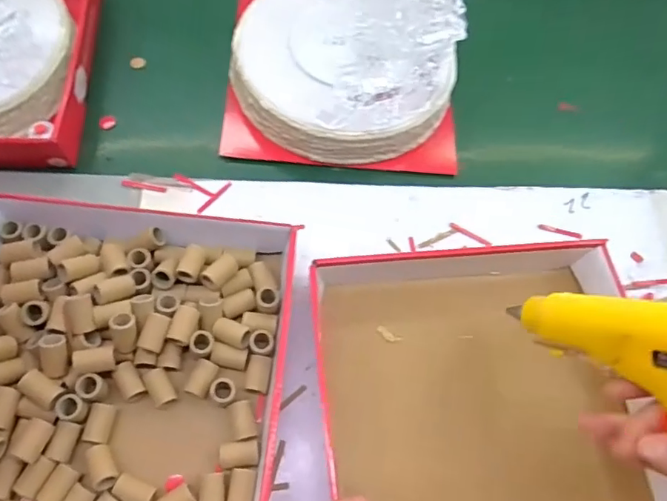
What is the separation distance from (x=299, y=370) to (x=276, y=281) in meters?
0.07

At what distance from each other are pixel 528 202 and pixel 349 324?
0.21 metres

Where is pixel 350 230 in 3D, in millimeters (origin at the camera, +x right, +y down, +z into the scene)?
(14, -16, 441)

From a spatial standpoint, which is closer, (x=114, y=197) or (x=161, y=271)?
(x=161, y=271)

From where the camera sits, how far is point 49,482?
12.07 inches

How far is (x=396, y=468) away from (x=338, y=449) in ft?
0.15

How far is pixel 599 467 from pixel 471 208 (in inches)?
8.89

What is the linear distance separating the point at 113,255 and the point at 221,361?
11.4 cm

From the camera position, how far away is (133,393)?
33.9 cm

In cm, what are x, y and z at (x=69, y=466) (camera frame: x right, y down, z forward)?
(-17.8, 14.5, 31.7)

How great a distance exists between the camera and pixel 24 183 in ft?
1.29

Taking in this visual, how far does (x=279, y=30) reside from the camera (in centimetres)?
47.9

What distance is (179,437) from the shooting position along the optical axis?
1.114ft

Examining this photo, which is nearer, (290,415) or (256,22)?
(290,415)

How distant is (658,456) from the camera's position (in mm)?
277

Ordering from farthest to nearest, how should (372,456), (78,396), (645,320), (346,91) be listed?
(346,91)
(372,456)
(78,396)
(645,320)

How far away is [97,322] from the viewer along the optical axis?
34.2 centimetres

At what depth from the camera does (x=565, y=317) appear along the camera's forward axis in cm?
32.6

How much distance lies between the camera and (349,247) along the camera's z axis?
16.94 inches

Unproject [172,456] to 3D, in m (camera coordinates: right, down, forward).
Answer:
(-0.113, 0.144, 0.335)

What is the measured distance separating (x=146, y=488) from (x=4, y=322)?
0.494ft

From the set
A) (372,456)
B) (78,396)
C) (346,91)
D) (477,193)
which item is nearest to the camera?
(78,396)

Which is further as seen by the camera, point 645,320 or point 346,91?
point 346,91
